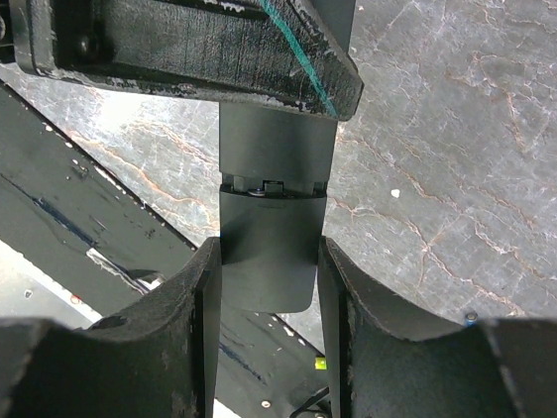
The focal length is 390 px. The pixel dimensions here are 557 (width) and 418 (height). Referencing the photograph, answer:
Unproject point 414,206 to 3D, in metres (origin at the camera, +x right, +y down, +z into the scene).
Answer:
(0.108, -0.002, 0.306)

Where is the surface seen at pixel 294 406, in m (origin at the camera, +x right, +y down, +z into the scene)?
(0.016, 0.196, 0.387)

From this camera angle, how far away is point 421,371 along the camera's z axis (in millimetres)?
50

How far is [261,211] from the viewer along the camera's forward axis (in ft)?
0.444

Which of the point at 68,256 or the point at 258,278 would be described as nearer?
the point at 258,278

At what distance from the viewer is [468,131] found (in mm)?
282

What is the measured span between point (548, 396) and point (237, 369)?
376mm

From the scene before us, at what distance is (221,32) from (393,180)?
22.7 cm

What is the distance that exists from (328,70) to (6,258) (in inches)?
14.02

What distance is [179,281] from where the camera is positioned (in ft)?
0.329

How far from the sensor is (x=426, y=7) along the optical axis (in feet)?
0.829

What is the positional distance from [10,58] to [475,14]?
0.269 metres

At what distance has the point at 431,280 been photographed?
33.0 centimetres

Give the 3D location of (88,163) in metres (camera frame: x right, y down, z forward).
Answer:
(-0.151, -0.036, 0.306)

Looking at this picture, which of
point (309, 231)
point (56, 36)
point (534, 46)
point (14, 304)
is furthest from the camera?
point (14, 304)

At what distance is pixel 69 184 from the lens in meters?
0.312

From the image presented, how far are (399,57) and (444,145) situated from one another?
0.073 m

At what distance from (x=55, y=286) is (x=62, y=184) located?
10.0 cm

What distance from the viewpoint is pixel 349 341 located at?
8.1 centimetres

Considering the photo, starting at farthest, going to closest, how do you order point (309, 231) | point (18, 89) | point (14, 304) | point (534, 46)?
point (14, 304)
point (18, 89)
point (534, 46)
point (309, 231)

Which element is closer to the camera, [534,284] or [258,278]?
[258,278]

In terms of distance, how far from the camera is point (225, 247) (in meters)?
0.147

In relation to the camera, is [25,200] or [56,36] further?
[25,200]
